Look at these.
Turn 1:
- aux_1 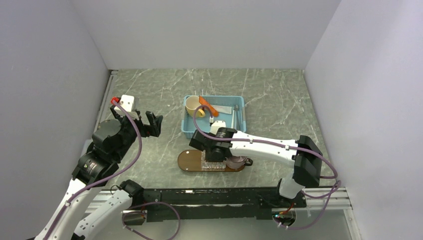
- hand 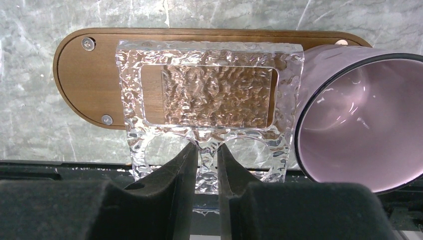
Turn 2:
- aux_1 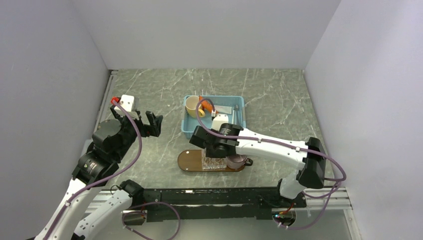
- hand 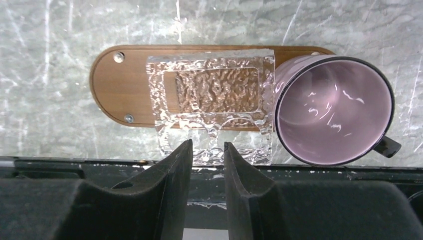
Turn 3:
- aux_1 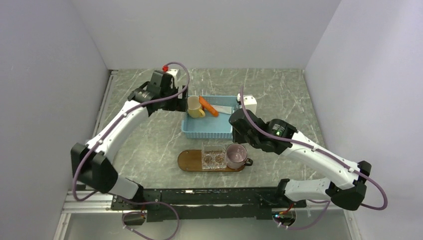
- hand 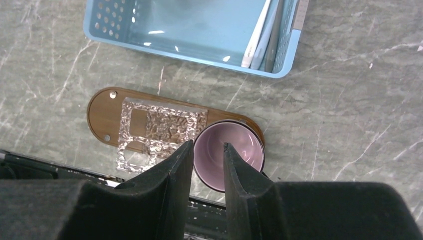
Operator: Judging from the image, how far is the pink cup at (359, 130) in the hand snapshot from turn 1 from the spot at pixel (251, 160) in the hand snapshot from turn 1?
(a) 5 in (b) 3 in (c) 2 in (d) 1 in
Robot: a
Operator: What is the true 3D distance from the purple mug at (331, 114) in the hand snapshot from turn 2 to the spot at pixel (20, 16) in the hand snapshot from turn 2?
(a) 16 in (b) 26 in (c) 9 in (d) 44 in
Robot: a
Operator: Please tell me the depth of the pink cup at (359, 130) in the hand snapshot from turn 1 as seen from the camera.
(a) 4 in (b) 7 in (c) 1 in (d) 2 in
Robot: b
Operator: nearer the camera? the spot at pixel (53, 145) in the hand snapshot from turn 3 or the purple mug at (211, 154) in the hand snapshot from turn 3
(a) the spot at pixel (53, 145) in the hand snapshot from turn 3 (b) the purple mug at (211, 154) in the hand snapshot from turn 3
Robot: b
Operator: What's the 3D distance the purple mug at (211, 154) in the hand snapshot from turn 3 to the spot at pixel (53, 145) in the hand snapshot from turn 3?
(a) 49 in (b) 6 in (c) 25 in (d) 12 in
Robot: d
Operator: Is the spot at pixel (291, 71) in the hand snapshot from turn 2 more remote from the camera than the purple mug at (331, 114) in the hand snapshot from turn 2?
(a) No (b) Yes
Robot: a
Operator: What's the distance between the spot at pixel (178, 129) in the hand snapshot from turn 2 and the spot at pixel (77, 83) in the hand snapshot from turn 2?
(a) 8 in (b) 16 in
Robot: a
